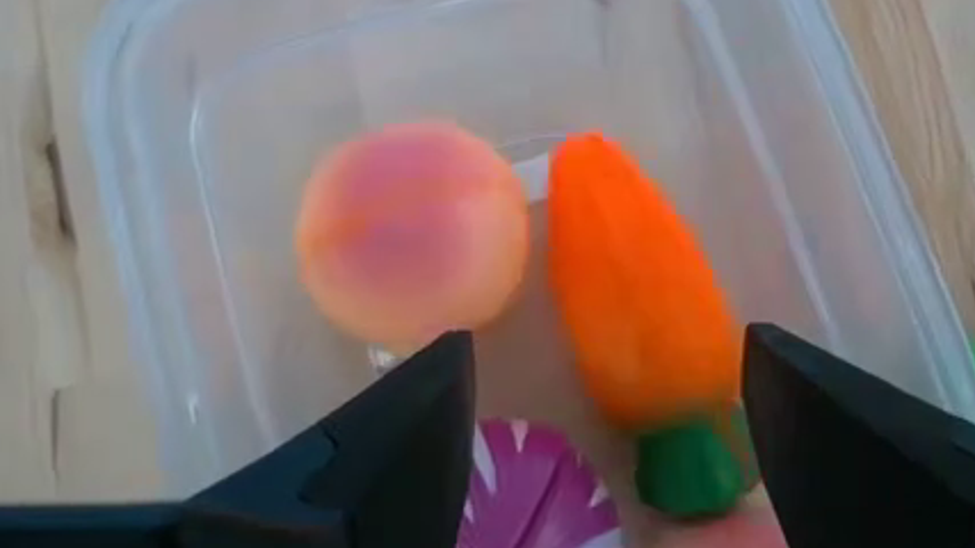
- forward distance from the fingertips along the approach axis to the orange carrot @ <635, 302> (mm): 51
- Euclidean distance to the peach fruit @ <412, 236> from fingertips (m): 0.06
